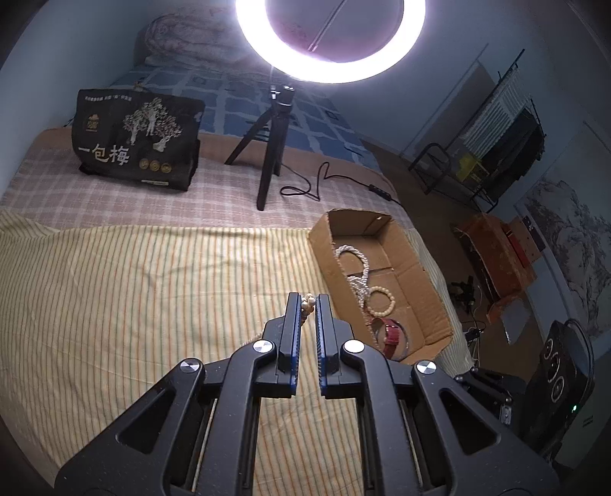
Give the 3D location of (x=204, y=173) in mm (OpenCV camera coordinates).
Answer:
(-182, -120, 381)

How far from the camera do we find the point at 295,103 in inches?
33.38

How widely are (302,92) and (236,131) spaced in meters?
0.683

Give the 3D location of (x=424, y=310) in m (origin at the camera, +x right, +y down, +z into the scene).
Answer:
(0.209, 0.124, 0.369)

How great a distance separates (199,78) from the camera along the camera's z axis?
0.674m

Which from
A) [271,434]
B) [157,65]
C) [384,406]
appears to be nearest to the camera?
[384,406]

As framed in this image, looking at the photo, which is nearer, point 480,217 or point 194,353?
point 194,353

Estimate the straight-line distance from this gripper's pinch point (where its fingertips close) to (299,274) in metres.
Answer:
0.209

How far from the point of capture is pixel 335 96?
58.96 inches

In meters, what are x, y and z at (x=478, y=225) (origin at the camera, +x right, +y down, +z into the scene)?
(1.265, -0.110, 1.397)

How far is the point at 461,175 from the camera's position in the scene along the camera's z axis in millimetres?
1805

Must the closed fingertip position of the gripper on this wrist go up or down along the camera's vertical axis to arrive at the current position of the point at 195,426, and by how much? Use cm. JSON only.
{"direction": "down", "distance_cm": 1.9}

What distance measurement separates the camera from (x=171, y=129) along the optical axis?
0.264m

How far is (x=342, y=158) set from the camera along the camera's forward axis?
0.682 meters

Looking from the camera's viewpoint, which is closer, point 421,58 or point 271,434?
point 271,434

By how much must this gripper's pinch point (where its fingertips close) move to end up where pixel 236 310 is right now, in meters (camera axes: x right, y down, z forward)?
(-0.085, 0.049, 0.136)

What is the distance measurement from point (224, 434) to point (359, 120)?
2.016 meters

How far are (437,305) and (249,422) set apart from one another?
394mm

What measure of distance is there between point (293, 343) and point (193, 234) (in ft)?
0.879

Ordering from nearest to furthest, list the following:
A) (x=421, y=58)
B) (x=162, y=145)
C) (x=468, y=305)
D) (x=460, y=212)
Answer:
(x=162, y=145) < (x=468, y=305) < (x=421, y=58) < (x=460, y=212)

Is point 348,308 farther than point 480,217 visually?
No

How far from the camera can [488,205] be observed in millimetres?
2497

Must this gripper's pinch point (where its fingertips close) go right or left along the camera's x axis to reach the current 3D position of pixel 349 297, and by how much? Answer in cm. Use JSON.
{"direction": "right", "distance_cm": 5.5}

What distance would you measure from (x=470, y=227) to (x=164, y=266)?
185.3 cm

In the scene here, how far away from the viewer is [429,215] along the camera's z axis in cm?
154.0

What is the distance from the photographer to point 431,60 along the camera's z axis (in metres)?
1.246

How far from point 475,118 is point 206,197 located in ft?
6.638
